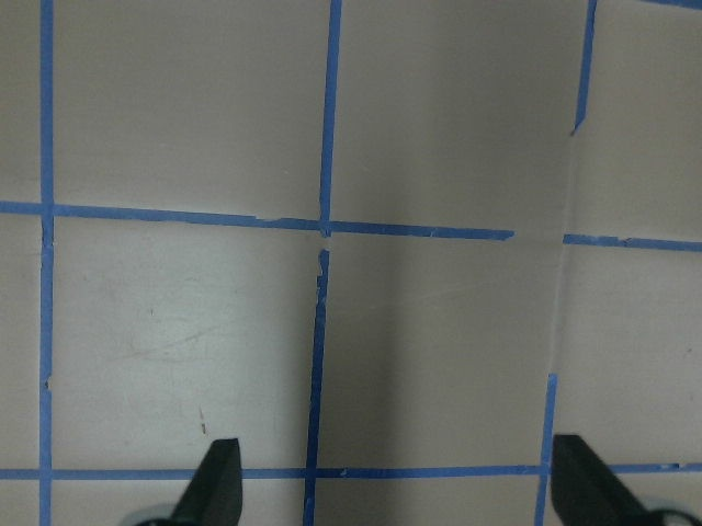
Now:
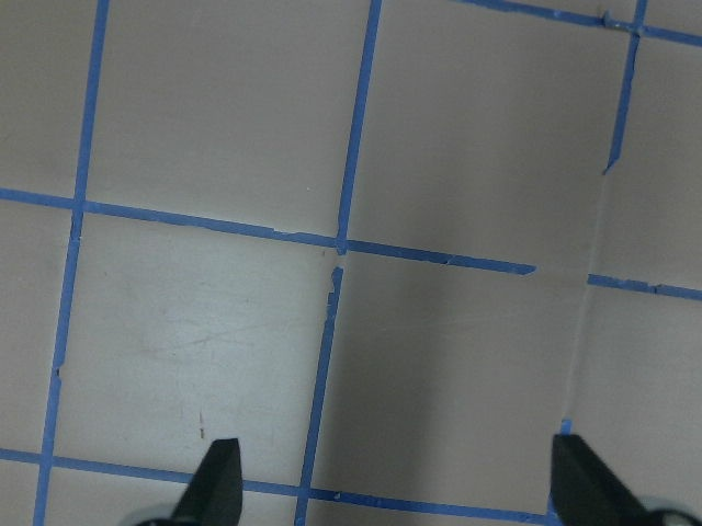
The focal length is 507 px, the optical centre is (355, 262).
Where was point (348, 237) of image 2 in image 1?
[331, 218]
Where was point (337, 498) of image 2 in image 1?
[343, 474]
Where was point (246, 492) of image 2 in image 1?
[253, 480]
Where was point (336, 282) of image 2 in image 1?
[323, 264]
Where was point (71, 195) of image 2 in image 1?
[38, 200]
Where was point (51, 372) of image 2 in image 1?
[38, 385]
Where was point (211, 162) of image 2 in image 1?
[183, 154]
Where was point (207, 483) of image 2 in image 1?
on the gripper
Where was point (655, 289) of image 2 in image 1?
[625, 243]
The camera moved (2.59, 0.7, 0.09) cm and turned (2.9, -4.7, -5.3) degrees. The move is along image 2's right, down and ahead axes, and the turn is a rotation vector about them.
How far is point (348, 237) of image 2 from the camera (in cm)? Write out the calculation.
Same point in image 1: (331, 218)
Lens distortion: small
With the camera's turn undone = (331, 218) rotated by (-2.9, 4.7, 5.3) degrees = (376, 244)
Shift in x = 376 - 348 = 28 px
Pixels from centre = 376 - 355 = 21 px
Depth = (focal length · move right - pixels from centre · move ahead) / shift = (507 · 2.59 - 21 · 0.09) / 28 = (1313.13 - 1.89) / 28 = 1311.24 / 28 = 46.8 cm
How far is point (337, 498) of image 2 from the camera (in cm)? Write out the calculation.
Same point in image 1: (343, 474)
Lens distortion: small
With the camera's turn undone = (343, 474) rotated by (-2.9, 4.7, 5.3) degrees = (364, 505)
Shift in x = 364 - 337 = 27 px
Pixels from centre = 364 - 355 = 9 px
Depth = (focal length · move right - pixels from centre · move ahead) / shift = (507 · 2.59 - 9 · 0.09) / 27 = (1313.13 - 0.81) / 27 = 1312.32 / 27 = 48.6 cm
